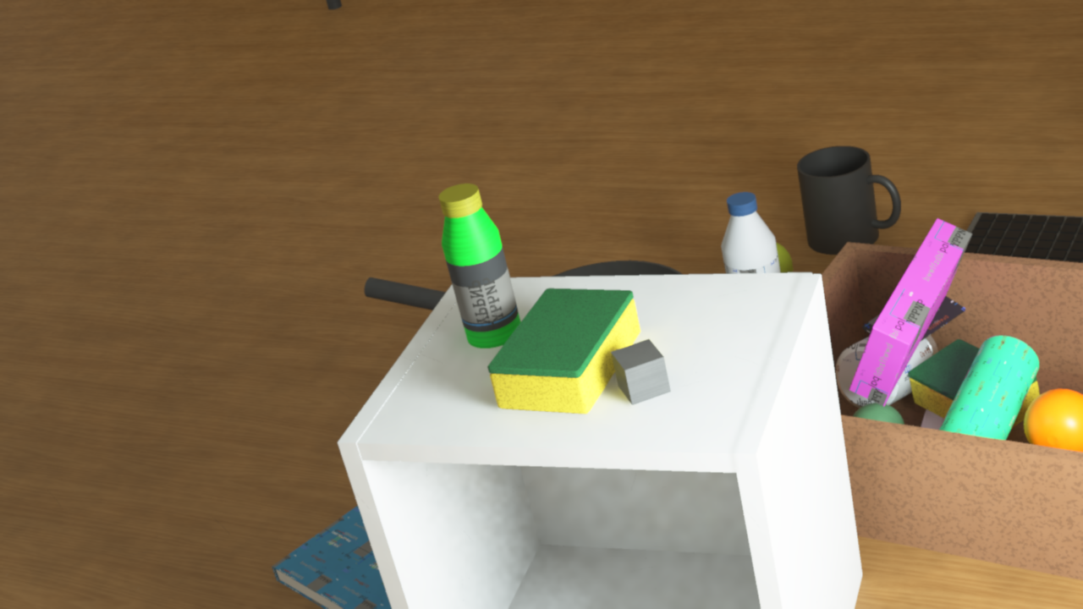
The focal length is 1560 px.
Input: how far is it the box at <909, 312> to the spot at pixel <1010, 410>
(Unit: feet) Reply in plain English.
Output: ~0.4ft
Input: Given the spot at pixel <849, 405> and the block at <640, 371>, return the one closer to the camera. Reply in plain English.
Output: Should be the block at <640, 371>.
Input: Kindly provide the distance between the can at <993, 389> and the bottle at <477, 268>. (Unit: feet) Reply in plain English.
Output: Estimated: 1.6ft.
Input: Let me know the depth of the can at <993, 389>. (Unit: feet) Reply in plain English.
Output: 4.4ft from the camera.
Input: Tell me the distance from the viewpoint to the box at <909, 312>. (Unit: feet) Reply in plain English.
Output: Approximately 4.5ft.
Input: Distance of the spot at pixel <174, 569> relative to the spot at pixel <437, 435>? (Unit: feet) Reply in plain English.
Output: Approximately 1.8ft.
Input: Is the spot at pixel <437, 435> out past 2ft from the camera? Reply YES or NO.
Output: YES
